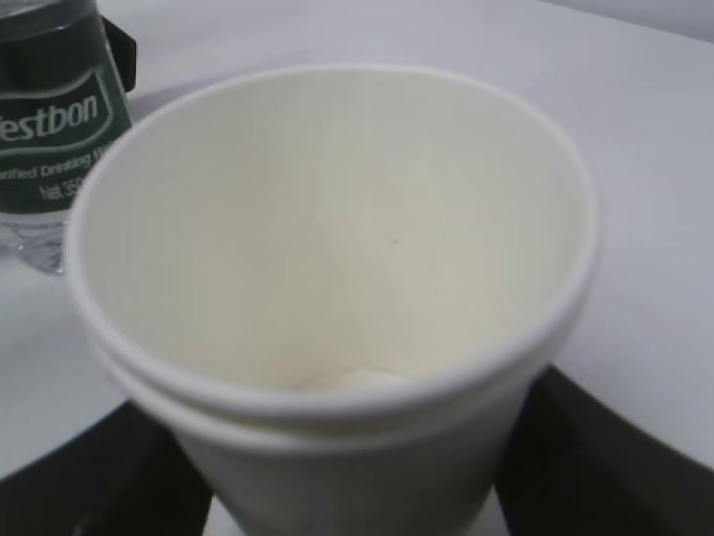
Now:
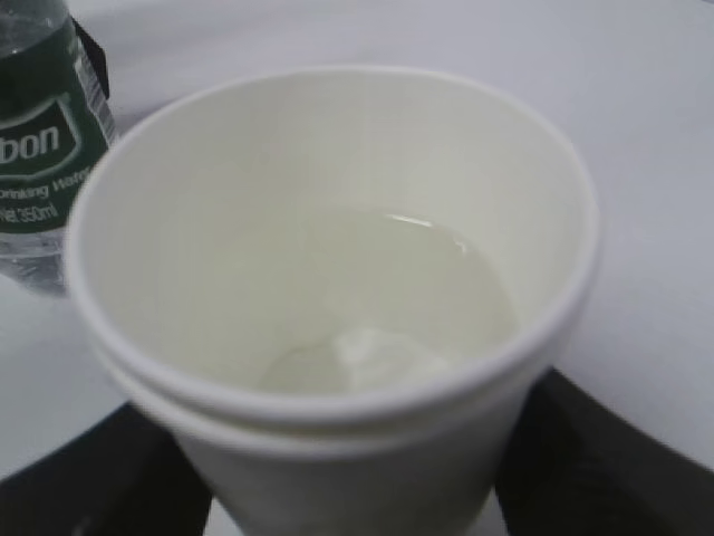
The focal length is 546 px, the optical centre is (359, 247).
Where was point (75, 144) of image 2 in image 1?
[108, 116]
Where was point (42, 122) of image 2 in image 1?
[86, 90]
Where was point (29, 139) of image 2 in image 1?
[75, 106]
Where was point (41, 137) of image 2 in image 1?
[85, 105]
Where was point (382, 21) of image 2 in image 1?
[327, 28]
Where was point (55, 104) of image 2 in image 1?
[93, 76]
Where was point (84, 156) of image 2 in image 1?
[114, 130]
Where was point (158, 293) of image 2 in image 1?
[242, 206]
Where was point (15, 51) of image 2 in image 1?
[61, 27]
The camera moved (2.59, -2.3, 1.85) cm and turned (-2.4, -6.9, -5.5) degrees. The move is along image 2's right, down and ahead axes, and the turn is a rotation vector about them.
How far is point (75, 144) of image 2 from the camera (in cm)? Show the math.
Same point in image 1: (108, 116)
Lens distortion: small
Without the rotation = (108, 116) rotated by (2.4, 6.9, 5.5) degrees = (195, 78)
Shift in x = 195 - 75 = 120 px
Pixels from centre = 195 - 359 = -164 px
Depth = (focal length · move right - pixels from centre · move ahead) / shift = (546 · 2.59 - (-164) · 1.85) / 120 = (1414.14 - (-303.4)) / 120 = 1717.54 / 120 = 14.3 cm
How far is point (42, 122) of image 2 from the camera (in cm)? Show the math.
Same point in image 1: (86, 90)
Lens distortion: small
Without the rotation = (86, 90) rotated by (2.4, 6.9, 5.5) degrees = (177, 52)
Shift in x = 177 - 42 = 135 px
Pixels from centre = 177 - 359 = -182 px
Depth = (focal length · move right - pixels from centre · move ahead) / shift = (546 · 2.59 - (-182) · 1.85) / 135 = (1414.14 - (-336.7)) / 135 = 1750.84 / 135 = 13.0 cm
